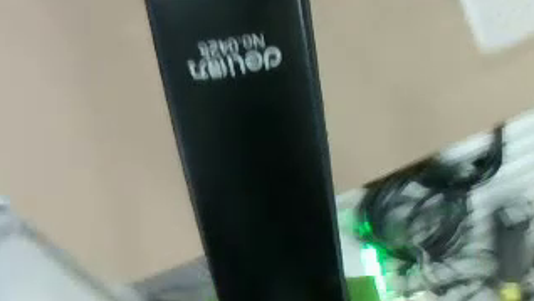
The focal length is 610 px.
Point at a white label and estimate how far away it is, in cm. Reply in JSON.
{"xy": [229, 58], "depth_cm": 10.1}
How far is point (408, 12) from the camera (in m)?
0.433
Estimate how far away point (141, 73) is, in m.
0.455
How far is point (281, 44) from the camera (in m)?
0.101
